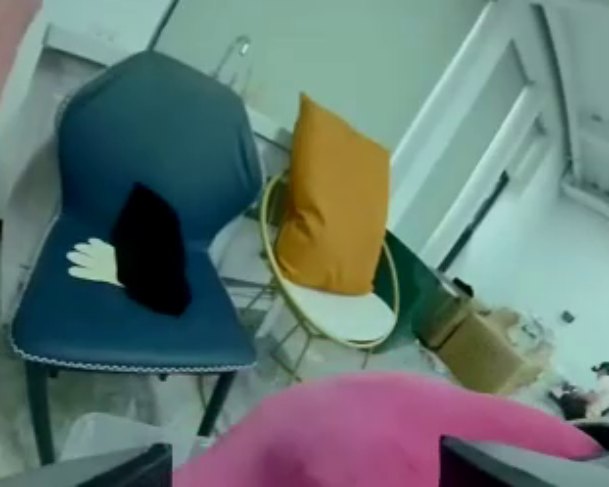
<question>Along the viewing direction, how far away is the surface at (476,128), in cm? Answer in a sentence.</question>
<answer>The distance from the camera to the surface at (476,128) is 219.9 centimetres.</answer>
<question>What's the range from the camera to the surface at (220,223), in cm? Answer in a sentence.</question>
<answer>Seen from the camera, the surface at (220,223) lies at a depth of 73.0 centimetres.</answer>
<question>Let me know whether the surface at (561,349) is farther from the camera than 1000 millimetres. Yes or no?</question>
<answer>Yes</answer>
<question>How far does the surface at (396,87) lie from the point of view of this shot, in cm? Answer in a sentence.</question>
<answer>The distance from the camera to the surface at (396,87) is 170.7 centimetres.</answer>
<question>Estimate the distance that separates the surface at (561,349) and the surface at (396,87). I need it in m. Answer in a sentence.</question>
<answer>The Euclidean distance from the surface at (561,349) to the surface at (396,87) measures 3.819 metres.</answer>
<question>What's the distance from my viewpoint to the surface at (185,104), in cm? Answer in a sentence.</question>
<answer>Measured from the camera, the surface at (185,104) is 60.7 centimetres away.</answer>
